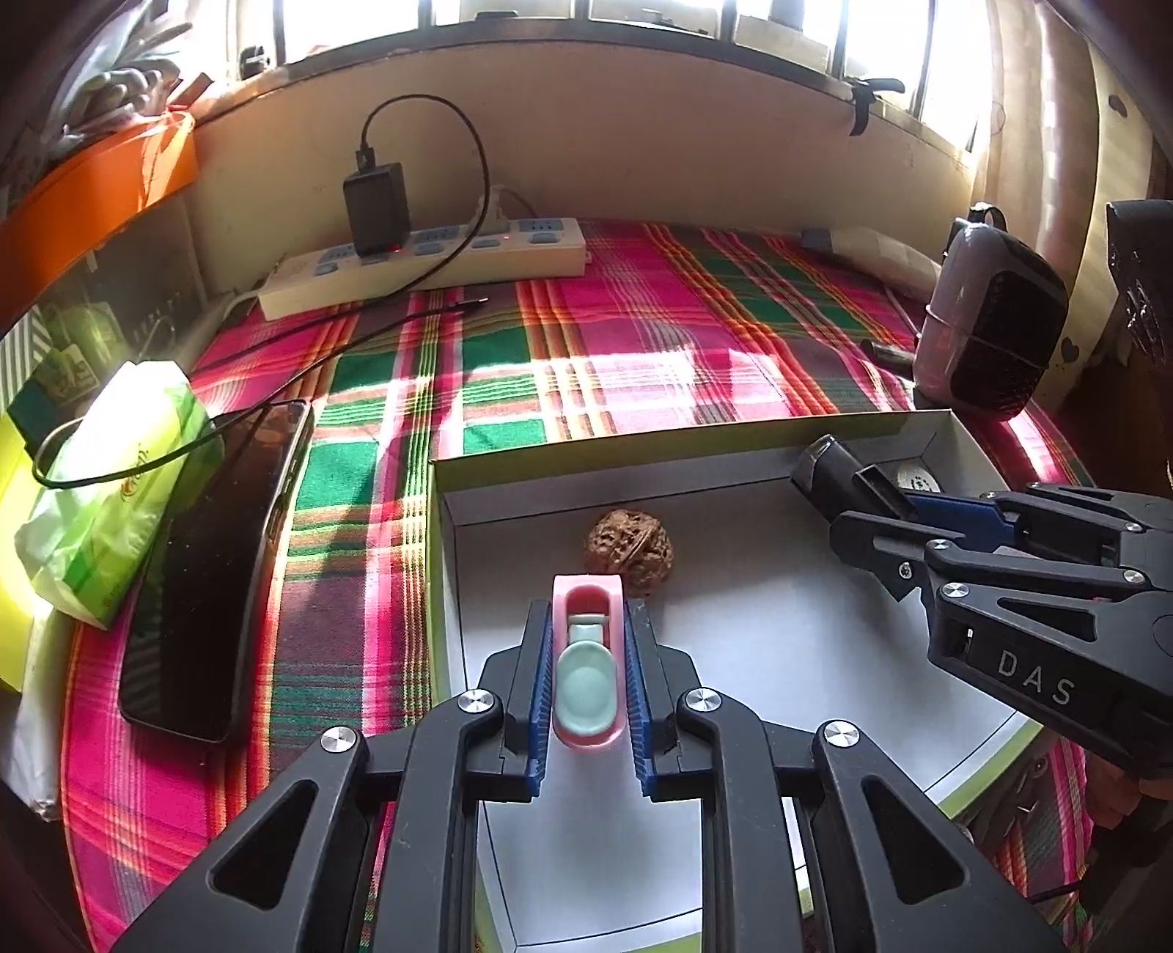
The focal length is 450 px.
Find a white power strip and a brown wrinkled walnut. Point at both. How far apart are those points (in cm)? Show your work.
White power strip: pixel (426, 265), depth ~ 26.9 cm
Brown wrinkled walnut: pixel (631, 547), depth ~ 13.0 cm
Gap in the image plane ~ 21.5 cm
Depth gap = 26.9 - 13.0 = 13.9 cm
Straight-line distance = sqrt(gap in the image plane**2 + depth gap**2) = sqrt(21.5**2 + 13.9**2) = 25.6 cm
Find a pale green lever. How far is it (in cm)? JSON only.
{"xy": [589, 664], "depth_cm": 10.3}
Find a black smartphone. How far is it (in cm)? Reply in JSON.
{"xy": [221, 565], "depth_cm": 13.2}
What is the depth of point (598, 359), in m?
0.226
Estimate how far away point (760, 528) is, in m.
0.163
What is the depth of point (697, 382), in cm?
22.0
